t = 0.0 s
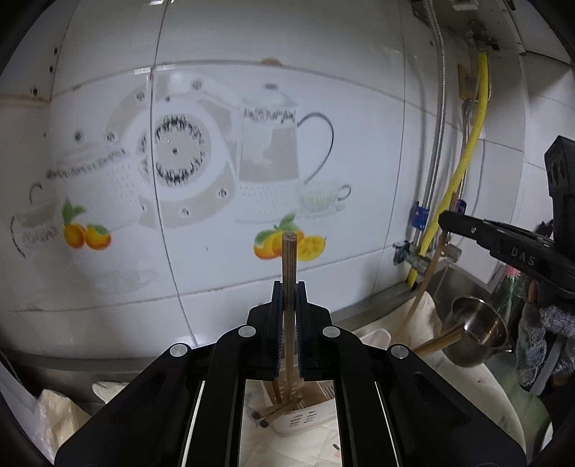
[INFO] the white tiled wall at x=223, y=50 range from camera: 152 mm
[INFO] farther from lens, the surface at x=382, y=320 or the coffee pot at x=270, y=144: the surface at x=382, y=320
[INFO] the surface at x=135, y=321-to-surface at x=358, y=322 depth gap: 164 mm
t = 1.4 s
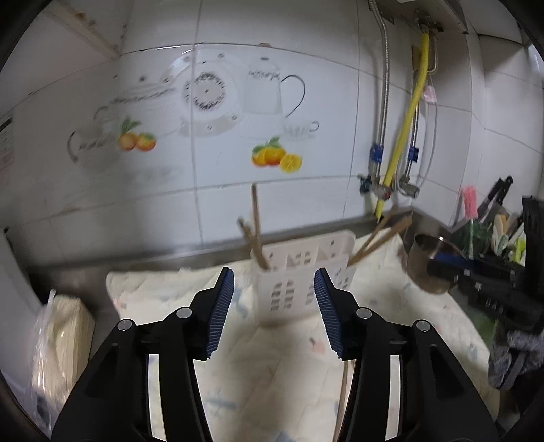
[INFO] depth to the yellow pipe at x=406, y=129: 384 mm
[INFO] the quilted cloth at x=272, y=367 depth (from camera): 273 mm
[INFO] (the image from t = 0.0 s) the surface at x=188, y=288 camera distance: 238 mm
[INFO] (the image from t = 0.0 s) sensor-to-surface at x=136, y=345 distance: 232 mm
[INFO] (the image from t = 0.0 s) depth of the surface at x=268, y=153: 217 mm
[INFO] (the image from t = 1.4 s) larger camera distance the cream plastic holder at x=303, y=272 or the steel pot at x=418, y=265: the steel pot
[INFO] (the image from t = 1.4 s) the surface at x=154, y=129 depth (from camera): 266 mm
